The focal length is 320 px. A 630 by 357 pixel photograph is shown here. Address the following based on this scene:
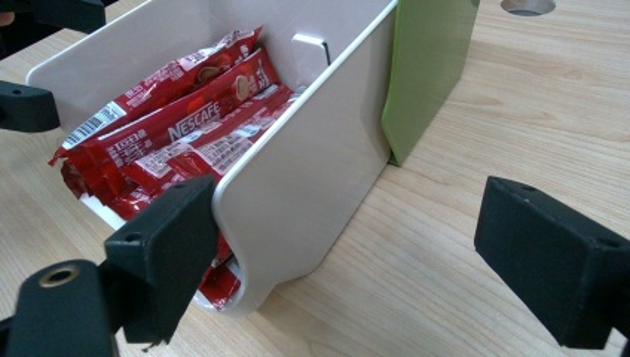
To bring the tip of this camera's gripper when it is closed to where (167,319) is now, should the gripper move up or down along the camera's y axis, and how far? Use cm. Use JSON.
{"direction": "down", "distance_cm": 2.2}

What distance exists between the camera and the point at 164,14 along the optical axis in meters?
0.186

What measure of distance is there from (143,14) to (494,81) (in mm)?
264

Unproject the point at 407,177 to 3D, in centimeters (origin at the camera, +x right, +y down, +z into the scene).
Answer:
(6.5, -0.1, 22.1)

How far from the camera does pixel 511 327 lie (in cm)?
15.6

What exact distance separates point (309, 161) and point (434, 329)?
112 millimetres

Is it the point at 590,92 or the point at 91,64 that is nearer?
the point at 91,64

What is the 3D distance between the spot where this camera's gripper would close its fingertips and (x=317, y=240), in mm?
64

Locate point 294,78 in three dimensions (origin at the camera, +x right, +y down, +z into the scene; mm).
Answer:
(-13, -72, 228)

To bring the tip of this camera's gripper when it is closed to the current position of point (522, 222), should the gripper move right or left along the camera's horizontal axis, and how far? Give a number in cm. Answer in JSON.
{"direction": "right", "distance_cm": 4.3}

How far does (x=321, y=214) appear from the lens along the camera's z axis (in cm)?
16.3

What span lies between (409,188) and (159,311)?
0.179 metres

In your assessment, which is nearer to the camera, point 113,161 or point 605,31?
point 113,161

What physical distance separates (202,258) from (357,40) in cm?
9.5

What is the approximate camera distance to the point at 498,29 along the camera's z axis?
12.51 inches

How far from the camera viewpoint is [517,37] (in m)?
0.304

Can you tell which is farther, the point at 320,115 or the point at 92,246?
the point at 92,246

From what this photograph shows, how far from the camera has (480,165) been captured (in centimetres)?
21.8

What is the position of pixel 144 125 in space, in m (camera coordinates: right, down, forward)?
(-0.086, -0.027, 0.164)

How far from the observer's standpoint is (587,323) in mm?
66

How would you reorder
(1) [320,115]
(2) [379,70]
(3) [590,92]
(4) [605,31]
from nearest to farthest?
(1) [320,115] → (2) [379,70] → (3) [590,92] → (4) [605,31]

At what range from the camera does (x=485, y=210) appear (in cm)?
9.4

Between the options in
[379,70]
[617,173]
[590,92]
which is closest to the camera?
[379,70]

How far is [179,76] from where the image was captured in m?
0.190

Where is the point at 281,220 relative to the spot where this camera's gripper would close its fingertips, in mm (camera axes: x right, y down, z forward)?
(-21, 7, 4)

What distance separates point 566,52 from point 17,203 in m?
0.479

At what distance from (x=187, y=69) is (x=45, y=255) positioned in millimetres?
165
